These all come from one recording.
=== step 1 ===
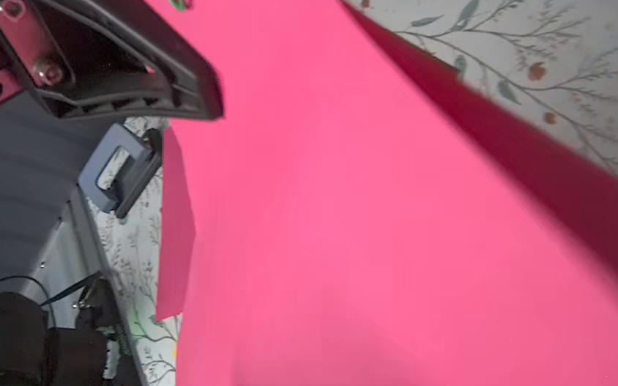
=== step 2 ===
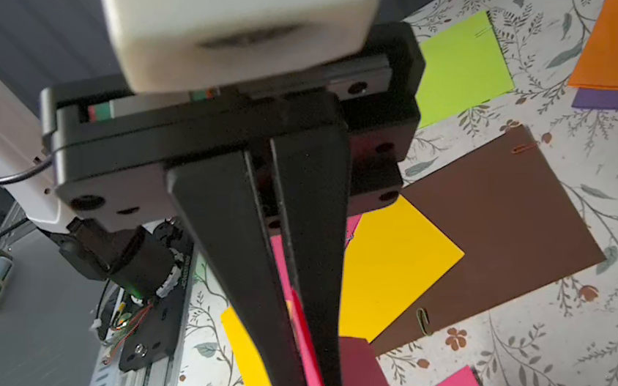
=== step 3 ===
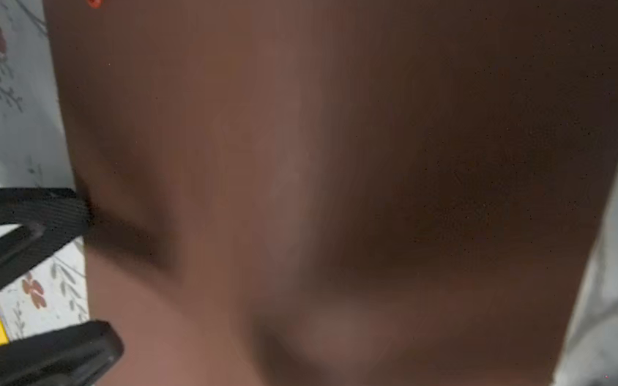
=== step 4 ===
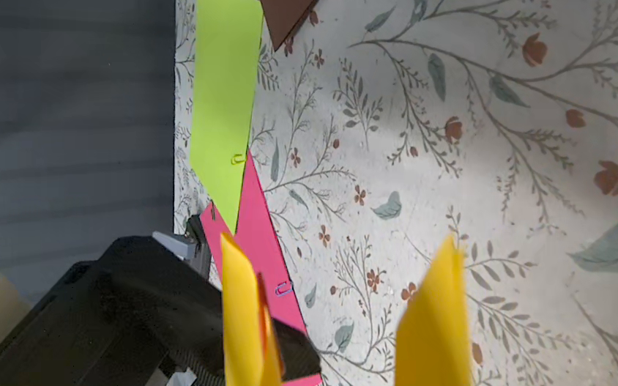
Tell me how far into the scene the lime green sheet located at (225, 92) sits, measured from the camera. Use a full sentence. The picture puts the lime green sheet located at (225, 92) at a depth of 483 mm.
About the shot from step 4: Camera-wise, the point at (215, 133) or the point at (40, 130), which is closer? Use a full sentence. Checking the point at (215, 133) against the point at (40, 130), the one with less depth is the point at (215, 133).
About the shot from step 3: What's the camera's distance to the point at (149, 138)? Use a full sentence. The estimated depth of the point at (149, 138) from the camera is 129 mm.
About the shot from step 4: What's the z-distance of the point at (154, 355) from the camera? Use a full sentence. Relative to the camera, the point at (154, 355) sits at a depth of 185 mm.
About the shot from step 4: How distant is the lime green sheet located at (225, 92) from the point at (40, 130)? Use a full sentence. The distance separating the point at (40, 130) and the lime green sheet located at (225, 92) is roughly 291 mm.
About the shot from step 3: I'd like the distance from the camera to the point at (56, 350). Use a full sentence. The distance from the camera to the point at (56, 350) is 120 mm.
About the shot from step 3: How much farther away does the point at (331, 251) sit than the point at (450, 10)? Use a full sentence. Depth-wise, the point at (331, 251) exceeds the point at (450, 10) by 29 mm.
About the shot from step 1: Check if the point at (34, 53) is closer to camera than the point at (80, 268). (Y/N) Y.
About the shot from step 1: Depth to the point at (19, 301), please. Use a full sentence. The z-distance from the camera to the point at (19, 301) is 495 mm.
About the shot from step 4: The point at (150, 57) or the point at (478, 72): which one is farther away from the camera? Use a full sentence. When the point at (150, 57) and the point at (478, 72) are compared by camera distance, the farther is the point at (150, 57).
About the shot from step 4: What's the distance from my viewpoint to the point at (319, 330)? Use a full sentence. Seen from the camera, the point at (319, 330) lies at a depth of 370 mm.
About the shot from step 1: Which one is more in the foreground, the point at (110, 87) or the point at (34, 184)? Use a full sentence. Looking at the point at (110, 87) and the point at (34, 184), what sits nearer the lens is the point at (110, 87).
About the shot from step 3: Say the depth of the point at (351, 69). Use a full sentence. The z-distance from the camera to the point at (351, 69) is 88 mm.
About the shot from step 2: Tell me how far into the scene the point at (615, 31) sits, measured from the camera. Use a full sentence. The point at (615, 31) is at a depth of 433 mm.
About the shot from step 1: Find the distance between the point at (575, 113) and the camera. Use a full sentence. The point at (575, 113) is at a depth of 265 mm.
